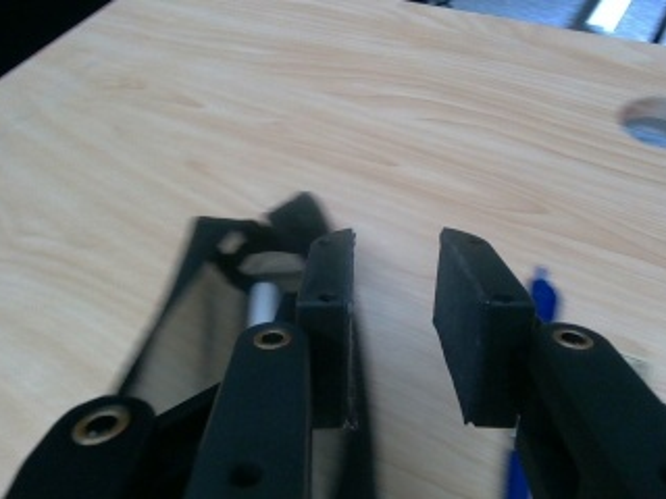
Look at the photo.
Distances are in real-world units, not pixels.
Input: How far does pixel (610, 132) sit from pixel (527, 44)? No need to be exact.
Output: 11 centimeters
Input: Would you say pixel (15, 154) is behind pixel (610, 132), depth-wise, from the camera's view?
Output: Yes
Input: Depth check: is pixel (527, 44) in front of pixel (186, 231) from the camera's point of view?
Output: No
